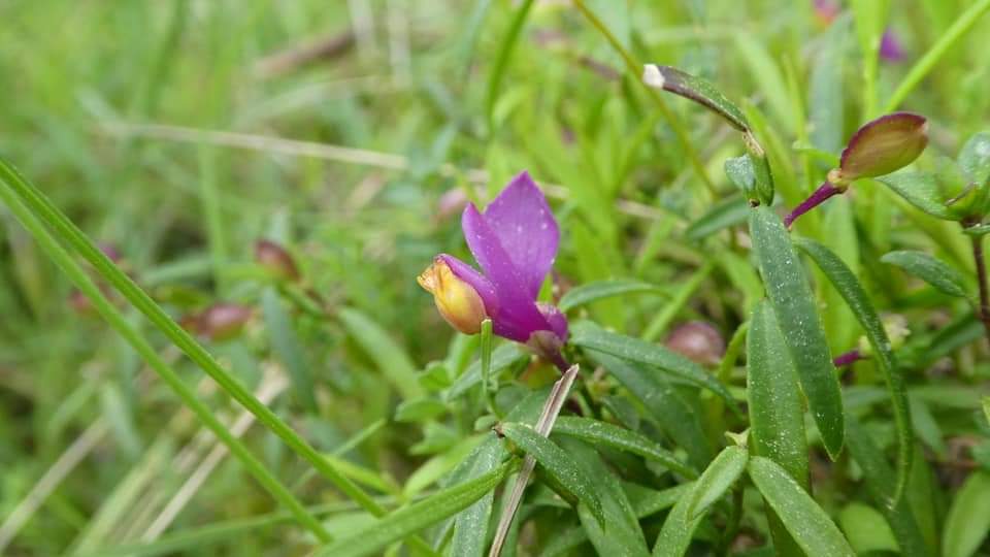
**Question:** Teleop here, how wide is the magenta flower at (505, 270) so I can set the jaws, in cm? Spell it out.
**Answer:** One centimetre

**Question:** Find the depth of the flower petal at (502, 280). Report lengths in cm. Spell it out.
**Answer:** Ten centimetres

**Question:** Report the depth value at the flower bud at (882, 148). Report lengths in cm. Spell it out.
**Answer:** Ten centimetres

